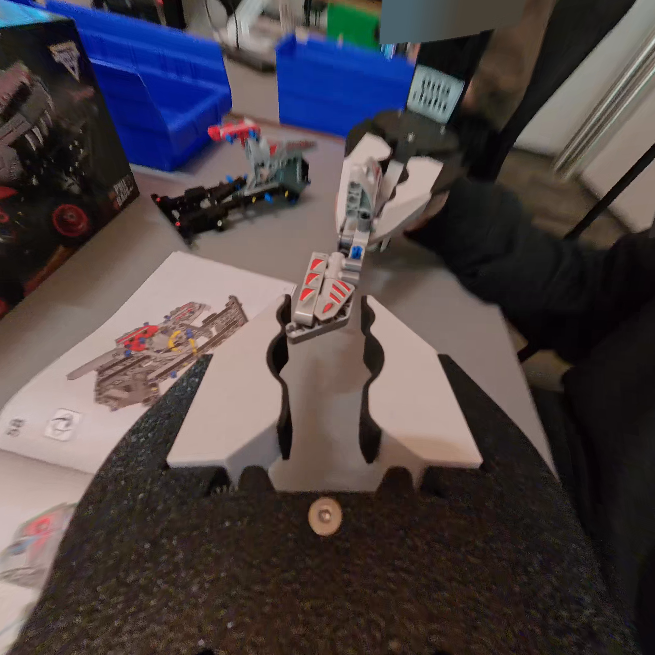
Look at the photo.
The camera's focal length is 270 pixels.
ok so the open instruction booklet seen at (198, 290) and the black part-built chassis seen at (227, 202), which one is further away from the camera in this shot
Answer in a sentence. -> Of the open instruction booklet seen at (198, 290) and the black part-built chassis seen at (227, 202), the one with the larger depth is the black part-built chassis.
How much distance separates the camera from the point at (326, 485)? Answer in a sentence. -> Looking through the camera, the point at (326, 485) is about 17.7 cm away.
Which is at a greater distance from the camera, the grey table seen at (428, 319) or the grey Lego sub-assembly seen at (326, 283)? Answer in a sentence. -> Comparing how far the grey table seen at (428, 319) and the grey Lego sub-assembly seen at (326, 283) are from the camera, the farther is the grey table.
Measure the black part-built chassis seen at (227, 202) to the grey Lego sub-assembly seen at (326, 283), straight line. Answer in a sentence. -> distance from the black part-built chassis seen at (227, 202) to the grey Lego sub-assembly seen at (326, 283) is roughly 24.1 cm
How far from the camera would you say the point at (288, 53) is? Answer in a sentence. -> The camera depth at the point at (288, 53) is 53.1 cm.
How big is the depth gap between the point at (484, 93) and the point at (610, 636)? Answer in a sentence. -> How much farther the point at (484, 93) is than the point at (610, 636) from the camera: 68.1 cm.
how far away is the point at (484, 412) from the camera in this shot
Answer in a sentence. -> The point at (484, 412) sits 7.5 cm from the camera.
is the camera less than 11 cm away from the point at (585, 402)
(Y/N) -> N
